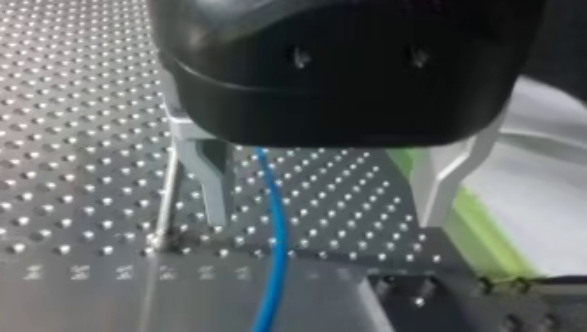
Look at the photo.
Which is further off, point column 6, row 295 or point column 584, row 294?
point column 584, row 294
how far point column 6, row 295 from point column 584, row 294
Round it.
35 cm
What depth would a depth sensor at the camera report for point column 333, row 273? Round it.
30 cm
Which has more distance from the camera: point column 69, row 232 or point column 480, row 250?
point column 480, row 250
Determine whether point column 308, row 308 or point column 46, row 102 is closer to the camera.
point column 308, row 308
